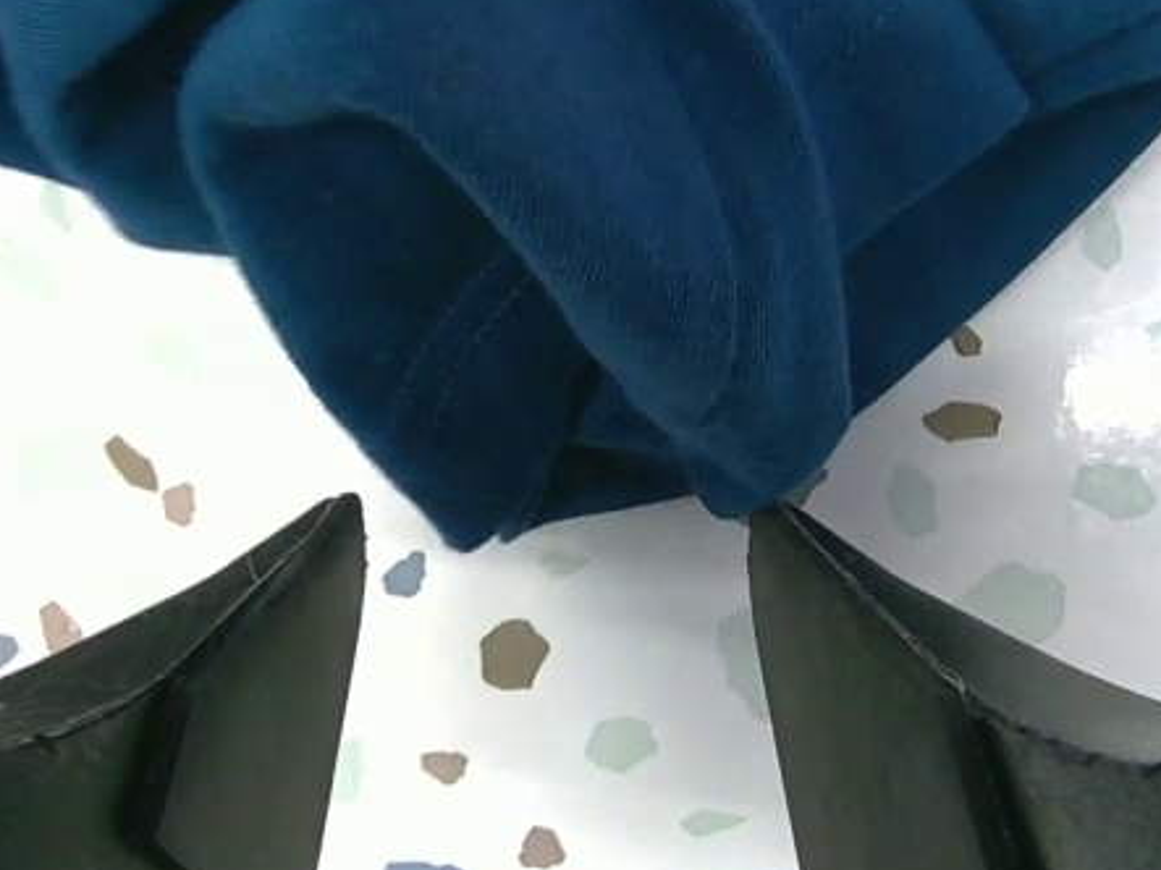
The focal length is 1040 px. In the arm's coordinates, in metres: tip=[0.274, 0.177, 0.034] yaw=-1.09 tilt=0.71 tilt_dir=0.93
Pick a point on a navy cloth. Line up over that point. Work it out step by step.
Navy cloth: pixel (614, 103)
Where the gripper would land: (576, 504)
Gap right in the picture ≈ 0.020 m
Gap up in the picture ≈ 0.057 m
Picture right, in the arm's axes = (cos(yaw), sin(yaw)) = (cos(-1.09), sin(-1.09)) = (0.462, -0.887)
Picture up, in the arm's axes = (-sin(yaw), cos(yaw)) = (0.887, 0.462)
Move = gap right × picture right + gap up × picture up = 0.020 × (0.462, -0.887) + 0.057 × (0.887, 0.462) = (0.060, 0.009) m
New position = tip + move = (0.274, 0.177) + (0.060, 0.009) = (0.334, 0.186) m
Distance to move = √(0.060² + 0.009²) = 0.061 m
Lined up before moving (within 0.02 m)? 0.061 ≥ 0.02, so no
